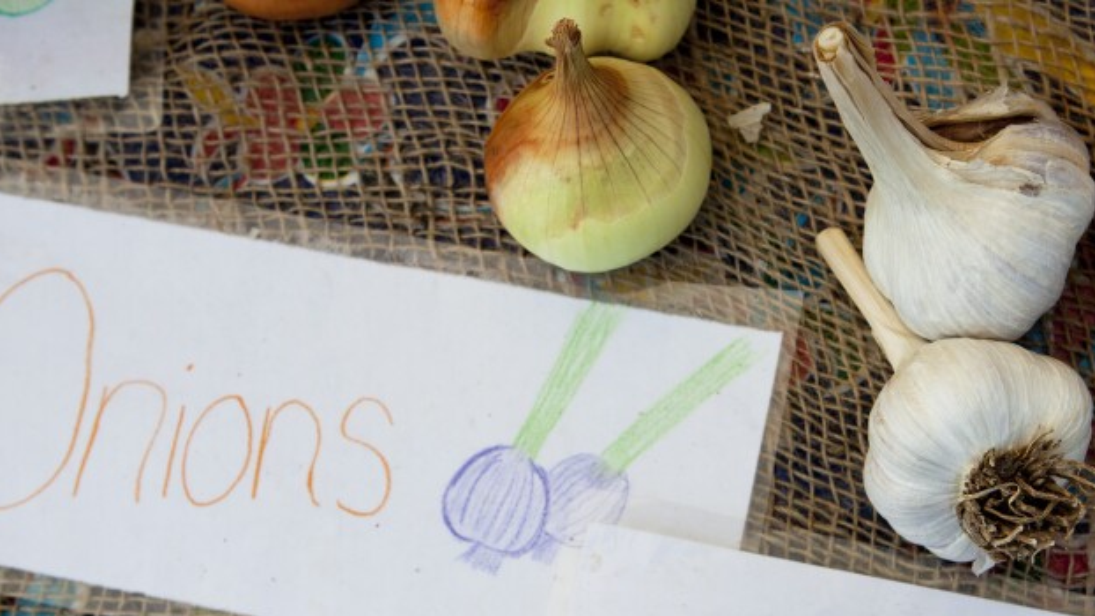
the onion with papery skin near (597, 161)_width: 6 cm
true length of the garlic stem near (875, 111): 5 cm
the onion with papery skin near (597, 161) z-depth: 46 cm
